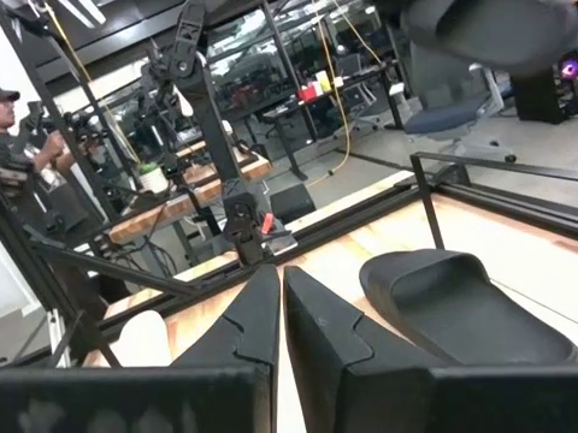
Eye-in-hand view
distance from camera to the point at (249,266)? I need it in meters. Looks like 0.736 m.
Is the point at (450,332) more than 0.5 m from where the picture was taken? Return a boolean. False
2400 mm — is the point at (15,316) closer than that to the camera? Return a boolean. False
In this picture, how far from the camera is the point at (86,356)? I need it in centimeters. Roughly 68.6 cm from the viewpoint.
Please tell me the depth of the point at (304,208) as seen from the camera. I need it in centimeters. Maybe 221.4 cm.
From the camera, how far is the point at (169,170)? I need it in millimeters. That's 1969 mm.
